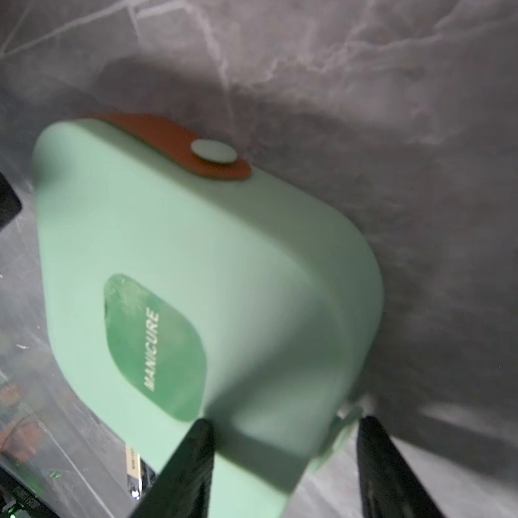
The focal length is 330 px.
Input: How far should the hand move laterally to line up with the mint green case at pixel column 199, row 245, in inches?
Output: left: 0.6 inches
Input: According to the camera on the gripper, do we move up or down to point at the mint green case at pixel column 199, row 245?
Output: up
